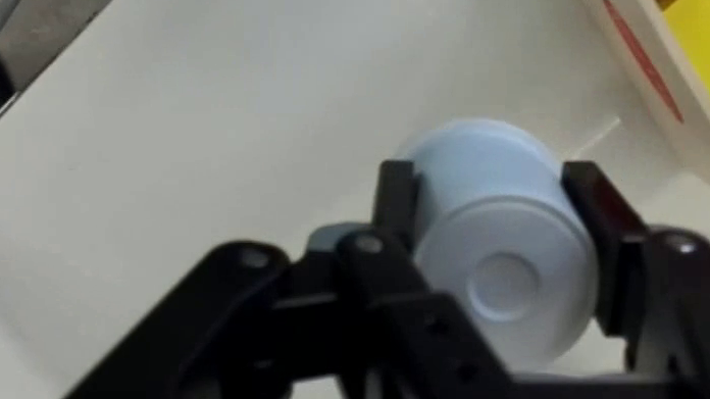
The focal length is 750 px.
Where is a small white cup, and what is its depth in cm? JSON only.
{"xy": [502, 242], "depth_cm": 14.3}
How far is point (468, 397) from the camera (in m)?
0.083
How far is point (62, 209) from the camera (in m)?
0.305
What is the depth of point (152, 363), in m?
0.095
